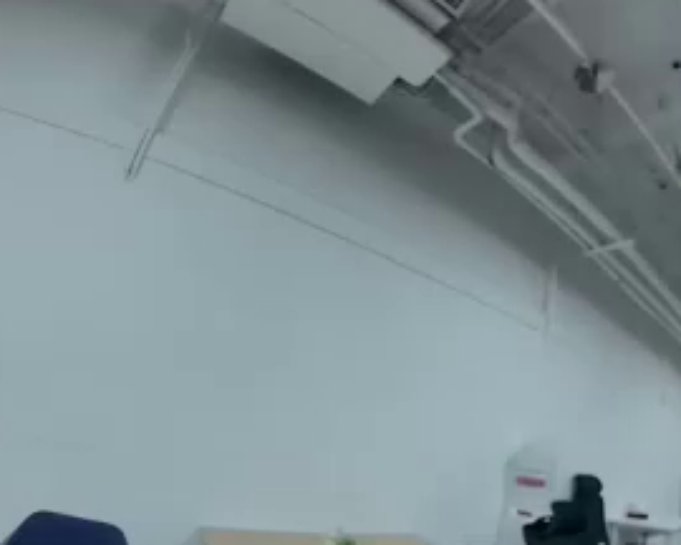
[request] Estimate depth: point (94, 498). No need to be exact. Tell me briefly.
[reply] Point (94, 498) is at a depth of 1.36 meters.
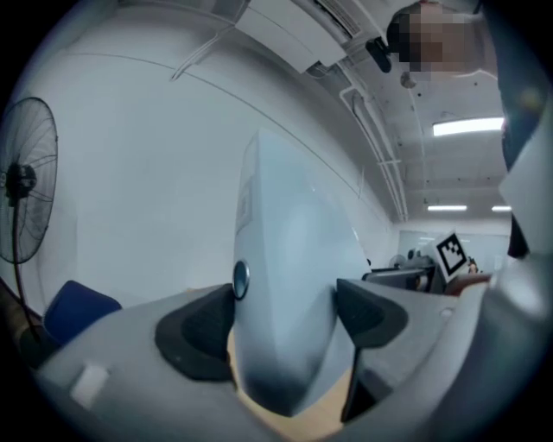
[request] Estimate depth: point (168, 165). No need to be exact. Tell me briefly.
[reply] Point (168, 165) is at a depth of 0.67 meters.
